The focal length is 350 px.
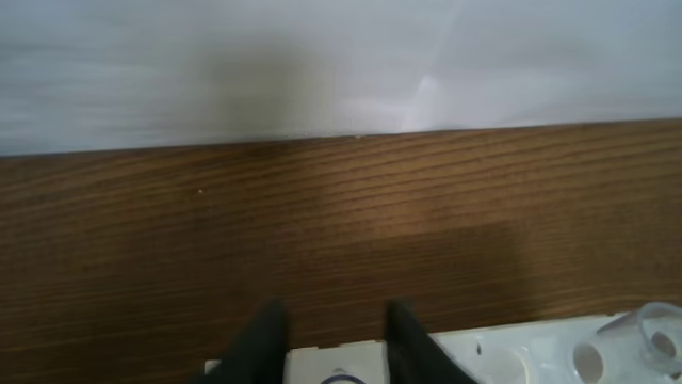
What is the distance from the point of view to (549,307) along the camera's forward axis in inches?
8.69

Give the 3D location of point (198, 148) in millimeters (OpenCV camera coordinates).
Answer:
(-98, -32, 251)

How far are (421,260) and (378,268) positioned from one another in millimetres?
29

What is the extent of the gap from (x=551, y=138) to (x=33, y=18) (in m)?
0.337

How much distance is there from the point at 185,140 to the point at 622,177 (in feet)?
1.093

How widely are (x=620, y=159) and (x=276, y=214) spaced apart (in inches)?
10.78

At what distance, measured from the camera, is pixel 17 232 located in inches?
8.57

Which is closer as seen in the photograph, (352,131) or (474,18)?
(474,18)

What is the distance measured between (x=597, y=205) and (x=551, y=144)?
5.6 centimetres

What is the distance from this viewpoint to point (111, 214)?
0.226 m

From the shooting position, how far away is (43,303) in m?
0.201

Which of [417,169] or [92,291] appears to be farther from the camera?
[417,169]

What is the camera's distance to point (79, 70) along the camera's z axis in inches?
7.26

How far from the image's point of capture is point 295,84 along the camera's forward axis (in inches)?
8.37

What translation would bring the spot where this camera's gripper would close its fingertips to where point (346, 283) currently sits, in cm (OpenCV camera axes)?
(0.8, 2.1, 12.1)

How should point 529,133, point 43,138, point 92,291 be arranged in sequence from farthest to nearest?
point 529,133 → point 43,138 → point 92,291

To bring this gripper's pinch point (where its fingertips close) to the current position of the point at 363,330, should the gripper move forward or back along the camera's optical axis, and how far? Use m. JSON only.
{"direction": "back", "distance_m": 0.019}

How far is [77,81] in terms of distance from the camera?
0.191 m

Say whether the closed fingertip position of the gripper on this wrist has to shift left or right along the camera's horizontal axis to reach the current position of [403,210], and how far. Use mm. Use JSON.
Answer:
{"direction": "right", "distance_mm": 48}

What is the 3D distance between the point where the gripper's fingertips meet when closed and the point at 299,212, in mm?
143

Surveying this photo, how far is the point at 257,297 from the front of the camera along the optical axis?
0.211 metres

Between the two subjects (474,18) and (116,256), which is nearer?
(474,18)

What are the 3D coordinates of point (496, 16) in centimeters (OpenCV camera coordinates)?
(8.7, -9.5, 18.4)

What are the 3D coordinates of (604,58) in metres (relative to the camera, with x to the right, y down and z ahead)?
(0.176, -0.088, 0.222)

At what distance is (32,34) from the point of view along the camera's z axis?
0.162 meters

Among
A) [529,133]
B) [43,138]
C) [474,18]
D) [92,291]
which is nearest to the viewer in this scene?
[474,18]

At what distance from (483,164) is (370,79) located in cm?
11.3
